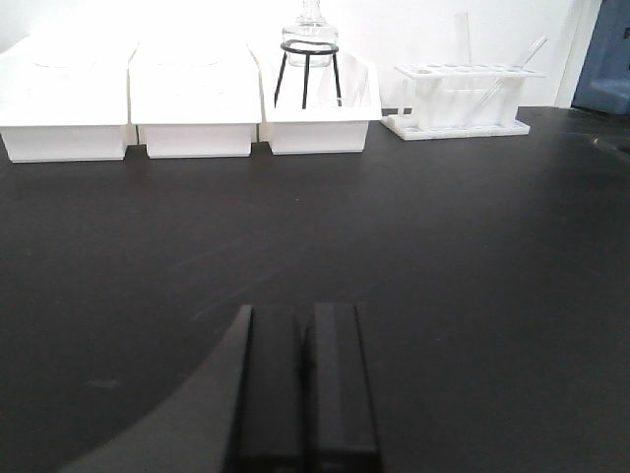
(1) how far away is the point at (419, 302) from the camera in this shot
I need it in centimeters.
Solution: Approximately 38.8cm.
(2) please estimate depth for the point at (332, 385)
I need it in centimeters.
Solution: Approximately 8.5cm.
(3) What's the camera's distance to the point at (509, 98)? I need it in centimeters.
Solution: Approximately 76.0cm.
(4) How far from the camera would you say the point at (583, 42) is? I need it in centimeters.
Solution: Approximately 89.0cm.
(5) Find the distance between the point at (355, 418) and the camera. I need it in centimeters.
Solution: Approximately 7.8cm.
